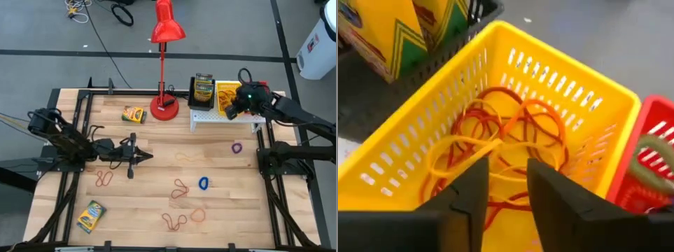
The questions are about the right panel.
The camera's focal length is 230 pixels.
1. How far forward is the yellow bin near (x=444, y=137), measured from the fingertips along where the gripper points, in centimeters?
Approximately 6.0 cm.
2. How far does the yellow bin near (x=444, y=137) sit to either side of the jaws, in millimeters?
45 mm to the left, approximately.
